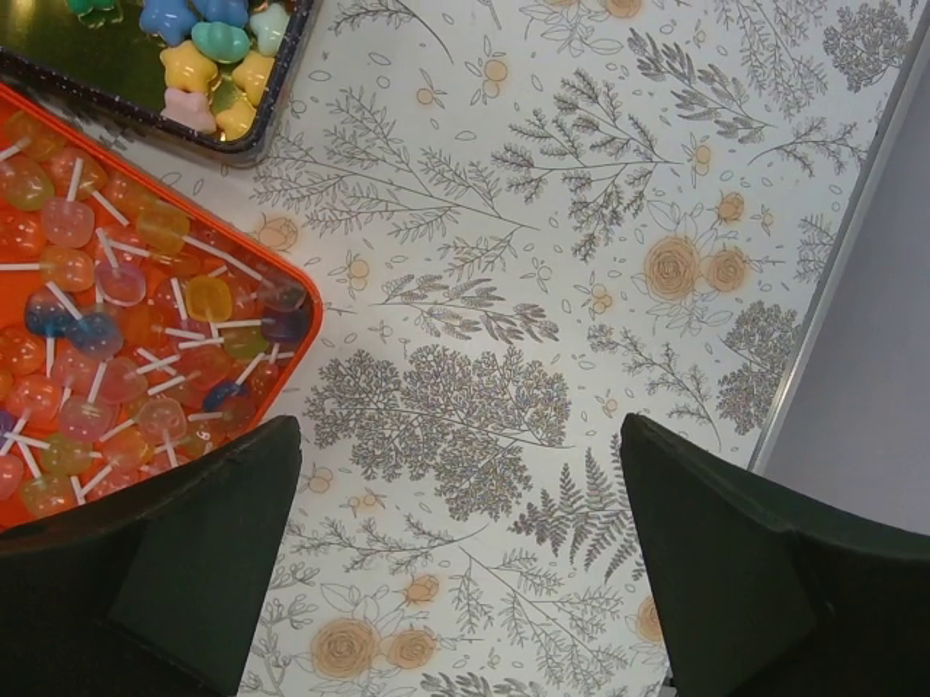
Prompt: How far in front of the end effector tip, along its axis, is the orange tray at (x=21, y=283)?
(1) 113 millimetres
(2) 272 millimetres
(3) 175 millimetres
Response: (1) 113 millimetres

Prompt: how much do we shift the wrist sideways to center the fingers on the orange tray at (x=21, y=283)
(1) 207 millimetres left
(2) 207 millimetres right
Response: (1) 207 millimetres left

